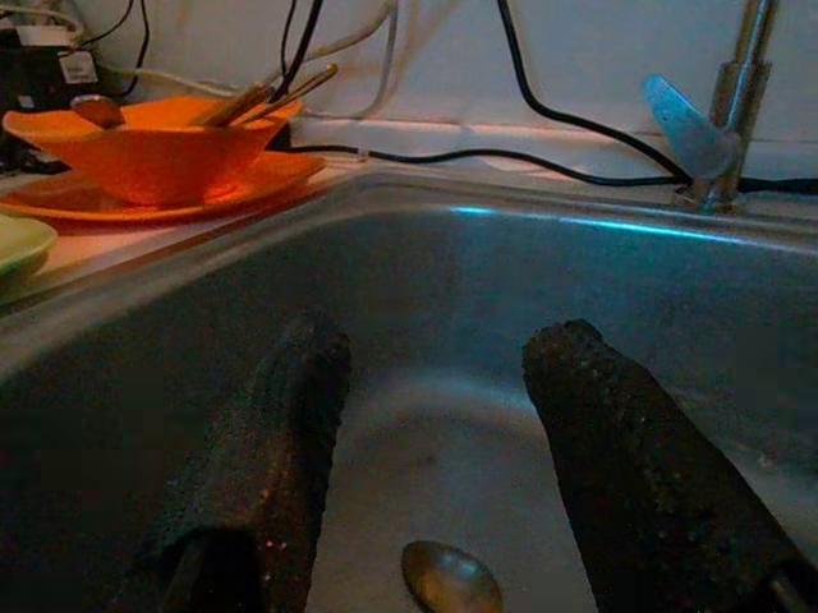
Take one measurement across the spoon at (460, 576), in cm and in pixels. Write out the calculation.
Real size ≈ 5.3 cm
Edge pixels: (403, 576), (493, 576)
Size in the image = 493 − 403 = 90 px
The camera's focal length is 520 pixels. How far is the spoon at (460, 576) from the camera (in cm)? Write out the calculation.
Distance = focal length × real size / size in the image = 520 × 5.3 / 90 = 30.6 cm
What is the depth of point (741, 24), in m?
0.301
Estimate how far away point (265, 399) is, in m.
0.071
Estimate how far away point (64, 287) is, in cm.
24.7
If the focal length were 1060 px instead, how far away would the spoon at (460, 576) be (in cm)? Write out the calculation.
Distance = focal length × real size / size in the image = 1060 × 5.3 / 90 = 62.4 cm
